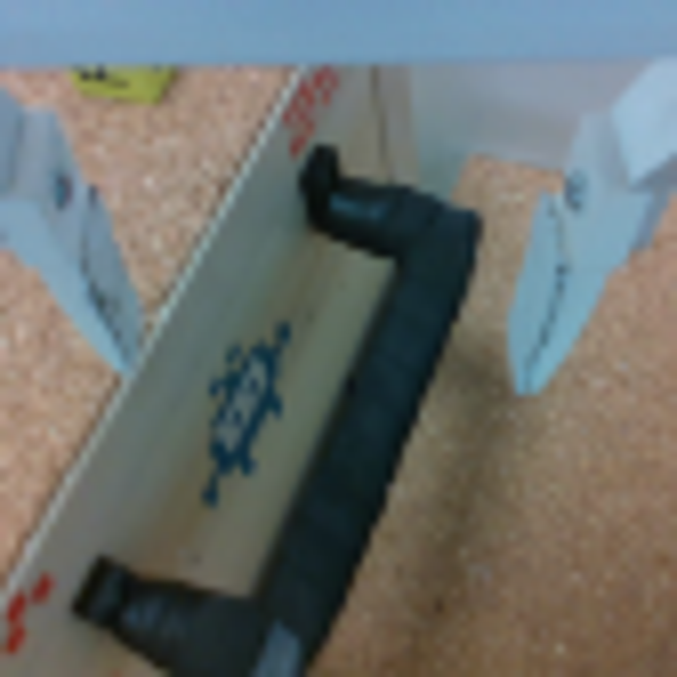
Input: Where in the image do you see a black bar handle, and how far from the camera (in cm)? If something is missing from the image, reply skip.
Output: (382, 423), 31.9 cm
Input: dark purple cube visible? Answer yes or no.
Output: No.
